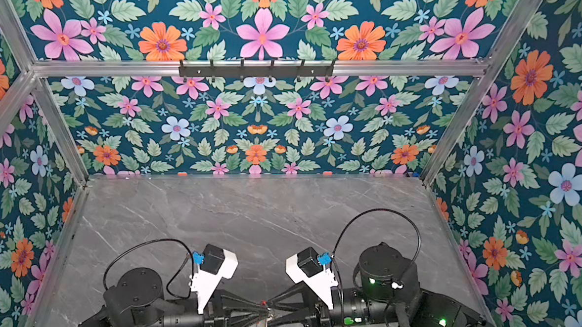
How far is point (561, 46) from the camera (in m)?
0.764
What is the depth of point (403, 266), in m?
0.473
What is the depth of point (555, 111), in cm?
77.7
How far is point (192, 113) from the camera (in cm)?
108.6
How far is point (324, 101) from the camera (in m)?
1.052
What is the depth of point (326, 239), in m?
1.082
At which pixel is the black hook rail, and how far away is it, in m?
(241, 69), 0.941 m
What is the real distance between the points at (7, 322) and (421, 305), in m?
0.923
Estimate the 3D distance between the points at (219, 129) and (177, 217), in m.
0.303
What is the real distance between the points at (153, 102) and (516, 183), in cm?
97.2
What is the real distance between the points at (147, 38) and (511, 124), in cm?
93.5
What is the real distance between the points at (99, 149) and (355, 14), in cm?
84.3
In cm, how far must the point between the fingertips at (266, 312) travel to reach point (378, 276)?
17.6
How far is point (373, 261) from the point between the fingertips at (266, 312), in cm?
17.6
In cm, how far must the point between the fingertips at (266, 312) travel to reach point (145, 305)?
19.5
